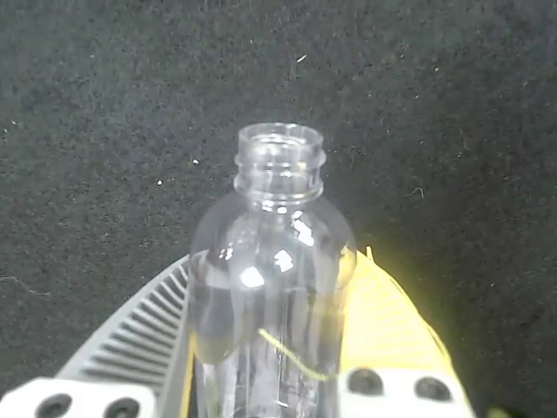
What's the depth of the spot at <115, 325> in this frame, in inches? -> 4
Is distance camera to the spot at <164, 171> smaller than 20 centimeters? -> yes
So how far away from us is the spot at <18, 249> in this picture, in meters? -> 0.15
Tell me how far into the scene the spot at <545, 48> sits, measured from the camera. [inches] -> 5
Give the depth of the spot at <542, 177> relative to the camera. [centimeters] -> 14
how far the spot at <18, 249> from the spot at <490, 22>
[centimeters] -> 19
